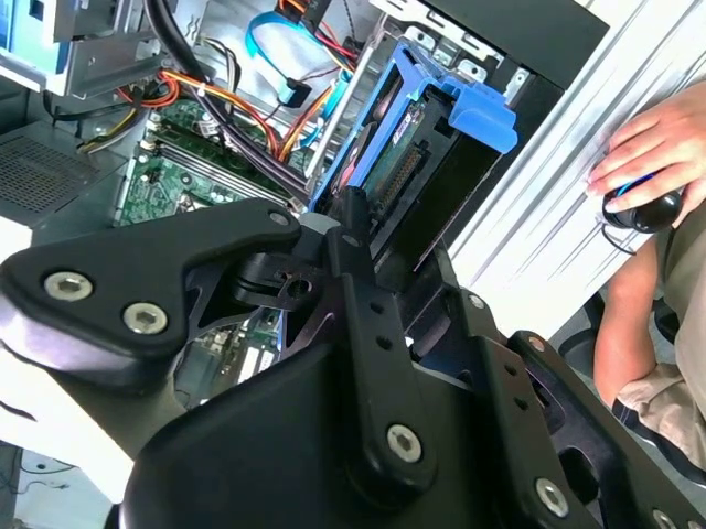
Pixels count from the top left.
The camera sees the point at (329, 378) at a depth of 79 millimeters.
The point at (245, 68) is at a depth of 392 millimeters.
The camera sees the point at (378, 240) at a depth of 142 millimeters.
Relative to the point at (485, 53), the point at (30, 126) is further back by 167 millimeters.
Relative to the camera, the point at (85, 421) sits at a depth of 63 millimeters.
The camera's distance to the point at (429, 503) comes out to 66 millimeters.
